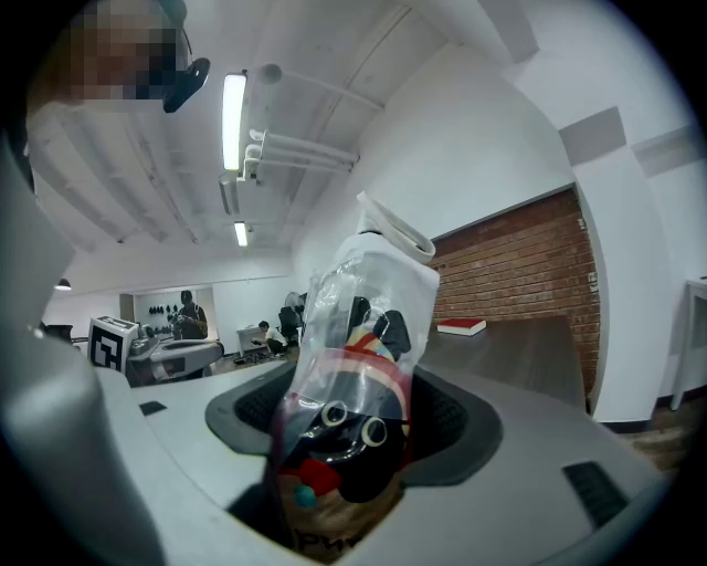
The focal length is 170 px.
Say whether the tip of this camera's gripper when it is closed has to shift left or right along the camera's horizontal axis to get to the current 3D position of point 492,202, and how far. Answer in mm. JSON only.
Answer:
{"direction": "right", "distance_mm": 913}

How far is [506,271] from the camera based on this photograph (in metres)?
0.906

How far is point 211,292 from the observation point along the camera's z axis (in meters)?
4.185

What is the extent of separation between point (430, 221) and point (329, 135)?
70.72 inches

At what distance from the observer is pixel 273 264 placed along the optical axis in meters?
5.042

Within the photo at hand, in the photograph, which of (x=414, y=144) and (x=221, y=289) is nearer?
(x=414, y=144)

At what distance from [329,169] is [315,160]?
23.6cm

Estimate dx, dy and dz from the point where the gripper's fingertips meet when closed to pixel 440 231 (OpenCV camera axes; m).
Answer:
(0.707, -0.445, 1.084)

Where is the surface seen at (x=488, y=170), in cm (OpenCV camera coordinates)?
(90.2, -72.5, 78.5)

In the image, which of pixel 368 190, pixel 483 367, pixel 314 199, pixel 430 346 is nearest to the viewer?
pixel 483 367

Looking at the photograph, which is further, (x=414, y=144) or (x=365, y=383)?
(x=414, y=144)

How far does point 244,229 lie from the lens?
3.296m

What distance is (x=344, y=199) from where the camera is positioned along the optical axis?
2.352 meters

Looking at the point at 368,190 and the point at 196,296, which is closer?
the point at 368,190

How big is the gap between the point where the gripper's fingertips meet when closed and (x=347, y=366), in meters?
0.047

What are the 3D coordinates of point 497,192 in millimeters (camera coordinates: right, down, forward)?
(927, -561, 778)

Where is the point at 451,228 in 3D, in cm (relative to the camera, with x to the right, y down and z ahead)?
(75.1, -39.9, 111.0)

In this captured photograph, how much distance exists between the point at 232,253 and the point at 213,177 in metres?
2.798

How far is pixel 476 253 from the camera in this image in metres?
1.083

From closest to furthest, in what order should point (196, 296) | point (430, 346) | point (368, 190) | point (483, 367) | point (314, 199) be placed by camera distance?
point (483, 367)
point (430, 346)
point (368, 190)
point (314, 199)
point (196, 296)

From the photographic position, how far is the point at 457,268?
122.9 centimetres

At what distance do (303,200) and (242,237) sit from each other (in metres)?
1.825

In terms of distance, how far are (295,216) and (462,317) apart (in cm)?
380.0

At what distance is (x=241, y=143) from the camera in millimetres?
1364

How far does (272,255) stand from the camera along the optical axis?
5.058m

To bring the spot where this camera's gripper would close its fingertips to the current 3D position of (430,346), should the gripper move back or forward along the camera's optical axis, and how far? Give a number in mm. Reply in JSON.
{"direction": "forward", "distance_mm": 733}

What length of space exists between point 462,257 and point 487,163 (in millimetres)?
715
